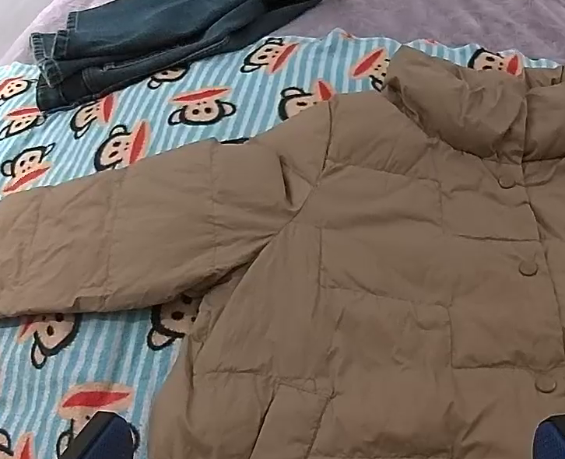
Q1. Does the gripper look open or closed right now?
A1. Open

Q2. Please determine how far apart the spot at pixel (67, 182) and the tan puffer jacket at (402, 339) are. Answer in a sentence.
A2. My estimate is 0.372 m.

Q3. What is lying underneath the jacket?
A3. A striped cloth with monkey faces

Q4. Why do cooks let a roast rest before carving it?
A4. Resting lets the juices settle back through the meat so fewer run out when it is cut.

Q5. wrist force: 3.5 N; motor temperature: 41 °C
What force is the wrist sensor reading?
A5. 3.5 N

Q6. What's the camera's distance to the spot at pixel (7, 409)? Tell me briefly.
A6. Depth: 0.354 m.

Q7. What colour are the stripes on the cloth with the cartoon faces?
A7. Light blue and white

